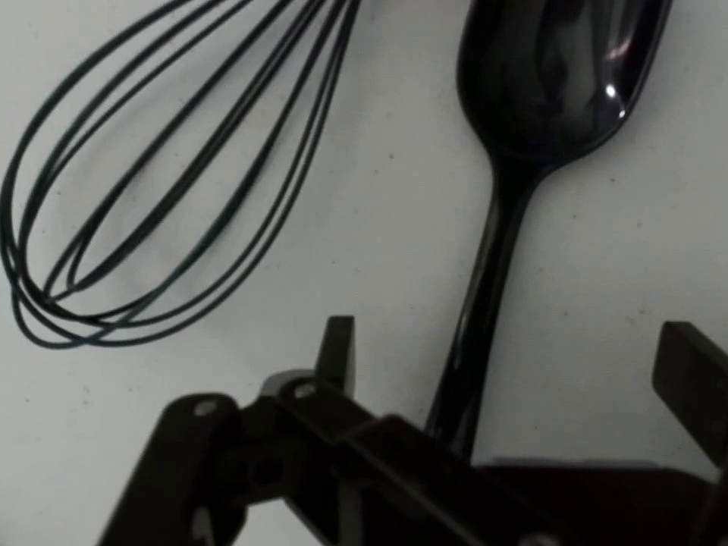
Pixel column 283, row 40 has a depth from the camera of 17 centimetres.
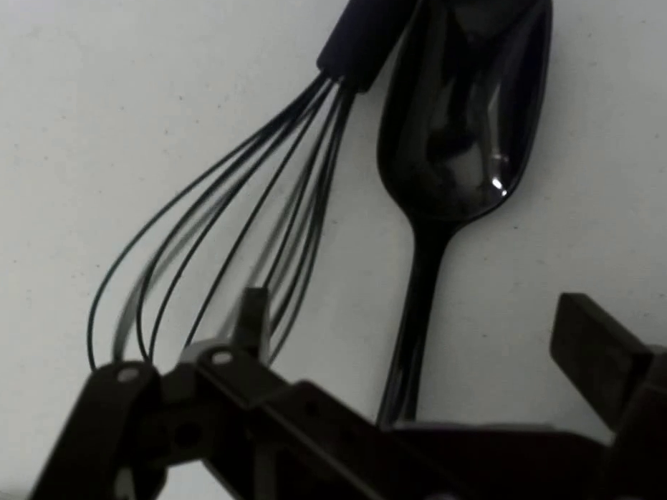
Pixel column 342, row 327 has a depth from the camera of 22 centimetres.
